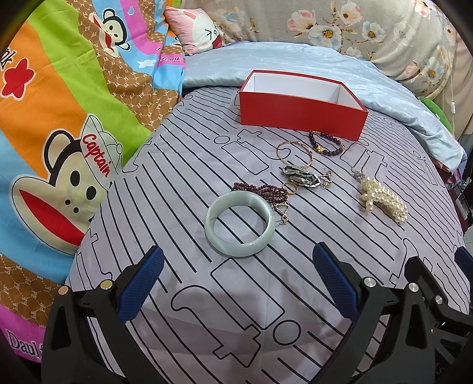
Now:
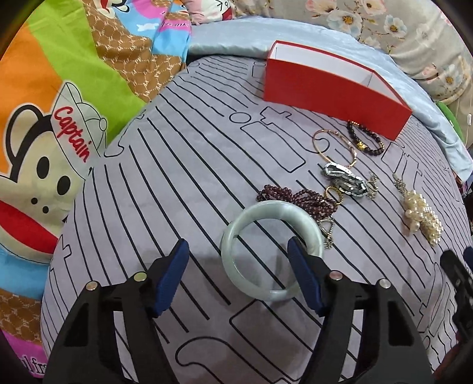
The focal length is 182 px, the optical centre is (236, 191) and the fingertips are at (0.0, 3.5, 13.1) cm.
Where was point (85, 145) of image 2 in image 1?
[106, 164]
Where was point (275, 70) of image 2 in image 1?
[246, 100]
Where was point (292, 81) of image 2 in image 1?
[260, 107]
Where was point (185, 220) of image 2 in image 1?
[184, 211]
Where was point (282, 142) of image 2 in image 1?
[251, 155]
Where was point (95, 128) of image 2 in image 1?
[114, 151]
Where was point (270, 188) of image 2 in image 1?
[238, 185]
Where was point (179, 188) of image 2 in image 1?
[179, 191]
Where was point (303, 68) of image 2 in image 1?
[269, 96]
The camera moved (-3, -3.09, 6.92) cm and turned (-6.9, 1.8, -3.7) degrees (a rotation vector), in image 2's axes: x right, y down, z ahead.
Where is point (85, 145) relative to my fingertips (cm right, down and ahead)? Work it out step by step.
In image 1: (106, 164)
Lens distortion: too large to triangulate
Depth: about 17.7 cm
Right of the camera: about -20.4 cm
Down from the camera: about -6.3 cm
Offset = (right, down, depth) - fingertips = (-20.4, -6.3, 17.7) - (0.0, 3.5, 13.1) = (-20.4, -9.8, 4.6) cm
Between the fingers? no
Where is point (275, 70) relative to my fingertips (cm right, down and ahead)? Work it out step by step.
In image 1: (246, 100)
Lens distortion: too large to triangulate
Depth: about 18.8 cm
Right of the camera: about 4.8 cm
Down from the camera: about -15.3 cm
Offset = (right, down, depth) - fingertips = (4.8, -15.3, 18.8) - (0.0, 3.5, 13.1) = (4.8, -18.8, 5.7) cm
Between the fingers? no
